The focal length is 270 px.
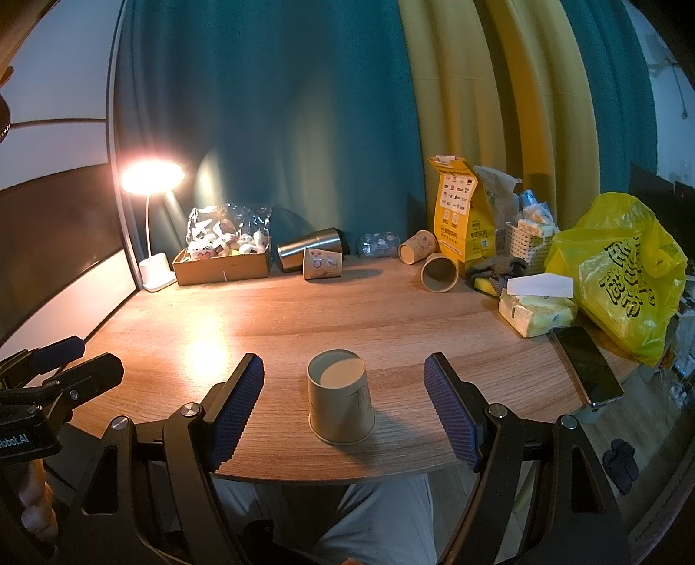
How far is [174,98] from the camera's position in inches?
18.48

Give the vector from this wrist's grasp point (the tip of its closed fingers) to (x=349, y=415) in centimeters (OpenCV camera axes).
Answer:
(0.3, 8.3, 9.7)

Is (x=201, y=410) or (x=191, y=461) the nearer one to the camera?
(x=191, y=461)

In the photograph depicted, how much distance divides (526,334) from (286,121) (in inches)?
26.87

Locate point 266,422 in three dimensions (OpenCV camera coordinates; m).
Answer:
(-0.088, 0.155, 0.266)

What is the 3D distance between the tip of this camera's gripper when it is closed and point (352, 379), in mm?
103

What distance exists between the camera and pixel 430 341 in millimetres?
379

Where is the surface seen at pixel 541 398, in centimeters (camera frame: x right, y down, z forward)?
(24.3, 14.0, 24.2)

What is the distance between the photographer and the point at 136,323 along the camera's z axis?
0.447m

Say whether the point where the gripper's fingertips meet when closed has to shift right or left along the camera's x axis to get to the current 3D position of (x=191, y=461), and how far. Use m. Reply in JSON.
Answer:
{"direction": "left", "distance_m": 0.041}

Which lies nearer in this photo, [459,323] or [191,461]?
[191,461]

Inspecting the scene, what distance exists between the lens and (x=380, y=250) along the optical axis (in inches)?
26.73

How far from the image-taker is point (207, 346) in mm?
392

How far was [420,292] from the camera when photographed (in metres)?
0.515

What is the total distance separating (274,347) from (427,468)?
27.5 centimetres

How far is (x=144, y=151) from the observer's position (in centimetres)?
49.7

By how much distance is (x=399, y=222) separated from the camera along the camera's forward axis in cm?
71.3

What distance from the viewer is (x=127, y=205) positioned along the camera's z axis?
55.6cm

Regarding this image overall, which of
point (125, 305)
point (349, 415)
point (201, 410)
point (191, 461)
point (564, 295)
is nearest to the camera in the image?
point (191, 461)

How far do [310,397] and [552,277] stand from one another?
0.392 m

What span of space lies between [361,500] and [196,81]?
37.73 inches

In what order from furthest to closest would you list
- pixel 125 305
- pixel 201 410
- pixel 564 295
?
pixel 125 305, pixel 564 295, pixel 201 410

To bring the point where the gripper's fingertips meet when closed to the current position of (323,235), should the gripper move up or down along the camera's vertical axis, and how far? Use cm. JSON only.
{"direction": "up", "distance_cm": 15.7}

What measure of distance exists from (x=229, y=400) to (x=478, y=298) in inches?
19.25

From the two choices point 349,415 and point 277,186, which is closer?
point 349,415

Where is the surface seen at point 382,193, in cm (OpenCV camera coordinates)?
(10.1, -24.2, 67.8)

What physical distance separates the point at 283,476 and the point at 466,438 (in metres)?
0.216
